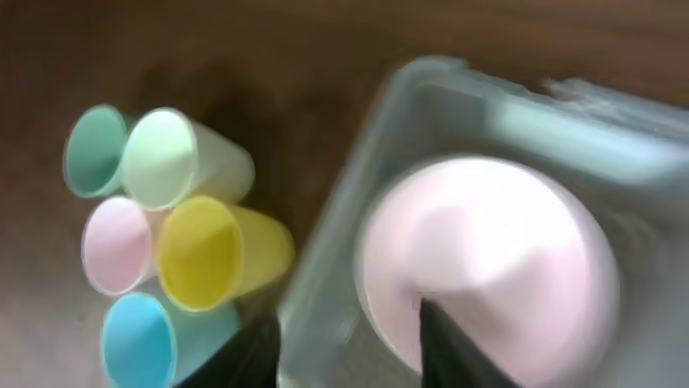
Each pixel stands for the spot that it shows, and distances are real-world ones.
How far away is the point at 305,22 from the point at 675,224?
32.0cm

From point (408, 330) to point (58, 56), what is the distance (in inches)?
24.44

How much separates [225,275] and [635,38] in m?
0.325

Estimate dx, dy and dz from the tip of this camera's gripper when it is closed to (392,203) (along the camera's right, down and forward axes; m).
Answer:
(0.030, -0.029, 0.111)

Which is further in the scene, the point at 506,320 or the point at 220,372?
the point at 506,320

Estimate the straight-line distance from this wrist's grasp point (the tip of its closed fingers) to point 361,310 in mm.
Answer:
191

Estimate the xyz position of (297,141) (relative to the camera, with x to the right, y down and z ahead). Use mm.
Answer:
(-40, -46, 317)

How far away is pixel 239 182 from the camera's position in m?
0.308

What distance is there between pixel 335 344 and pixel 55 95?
0.507 m

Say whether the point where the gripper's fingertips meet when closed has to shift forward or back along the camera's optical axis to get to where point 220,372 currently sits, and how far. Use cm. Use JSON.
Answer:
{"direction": "back", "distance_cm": 3.4}

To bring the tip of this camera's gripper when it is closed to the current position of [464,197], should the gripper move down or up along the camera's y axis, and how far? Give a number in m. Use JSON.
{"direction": "up", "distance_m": 0.032}

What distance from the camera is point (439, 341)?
67mm

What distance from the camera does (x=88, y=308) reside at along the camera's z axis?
0.399 meters

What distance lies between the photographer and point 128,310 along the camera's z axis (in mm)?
268

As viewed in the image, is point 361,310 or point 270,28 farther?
point 270,28

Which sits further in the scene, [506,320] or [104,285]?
[104,285]

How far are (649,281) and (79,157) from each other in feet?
1.460

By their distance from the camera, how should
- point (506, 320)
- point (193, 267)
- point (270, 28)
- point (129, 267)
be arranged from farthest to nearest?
point (270, 28) > point (129, 267) > point (193, 267) > point (506, 320)

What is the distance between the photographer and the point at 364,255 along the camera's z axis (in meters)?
0.208

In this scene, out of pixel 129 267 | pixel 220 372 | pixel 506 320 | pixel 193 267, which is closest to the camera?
pixel 220 372

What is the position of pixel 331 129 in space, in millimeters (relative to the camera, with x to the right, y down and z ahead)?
(-9, -55, 305)

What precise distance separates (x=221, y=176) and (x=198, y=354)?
0.442ft

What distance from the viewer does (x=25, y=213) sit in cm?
47.1

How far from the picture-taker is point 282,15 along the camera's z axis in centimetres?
34.0

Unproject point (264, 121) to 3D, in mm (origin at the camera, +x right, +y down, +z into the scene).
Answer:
(-74, -68, 334)

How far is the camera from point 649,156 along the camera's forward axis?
6.22 inches

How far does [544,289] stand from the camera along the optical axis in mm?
177
